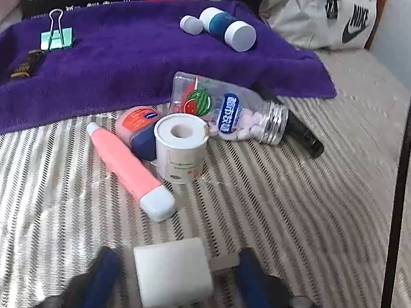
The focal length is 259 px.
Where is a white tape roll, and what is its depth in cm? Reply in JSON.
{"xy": [181, 147], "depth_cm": 13.3}
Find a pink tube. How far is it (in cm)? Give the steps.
Pixel: (130, 168)
Edges: (118, 180), (139, 160)
Size in the image = sqrt((139 - 118)^2 + (180 - 160)^2) = 29 px
True size ≈ 1.7 cm
Distance from the camera = focal length * true size / size in the image = 259 * 1.7 / 29 = 15.2 cm
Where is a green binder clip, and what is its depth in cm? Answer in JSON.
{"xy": [58, 37], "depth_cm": 25.1}
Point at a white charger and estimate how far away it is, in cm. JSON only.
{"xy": [174, 280], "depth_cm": 9.8}
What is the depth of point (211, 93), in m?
0.160
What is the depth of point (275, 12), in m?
0.297
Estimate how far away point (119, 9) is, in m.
0.288
